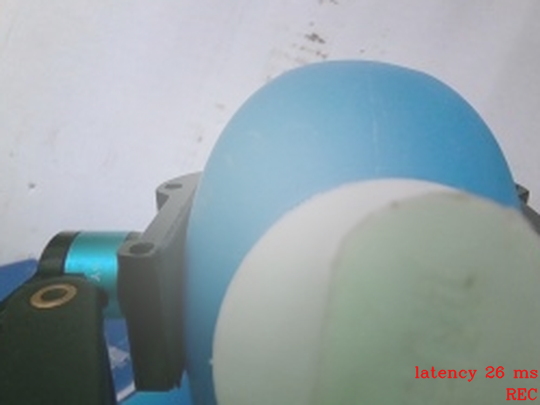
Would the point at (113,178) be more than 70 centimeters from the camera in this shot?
no
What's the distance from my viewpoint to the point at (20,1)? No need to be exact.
~40 centimeters
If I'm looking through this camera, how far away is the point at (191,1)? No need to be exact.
~39 centimeters
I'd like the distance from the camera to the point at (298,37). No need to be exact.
~38 centimeters
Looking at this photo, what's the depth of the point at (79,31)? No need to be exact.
~40 centimeters
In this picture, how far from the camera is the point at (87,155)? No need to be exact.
~40 centimeters
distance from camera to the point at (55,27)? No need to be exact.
~40 centimeters
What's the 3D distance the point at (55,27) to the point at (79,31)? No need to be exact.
~2 centimeters
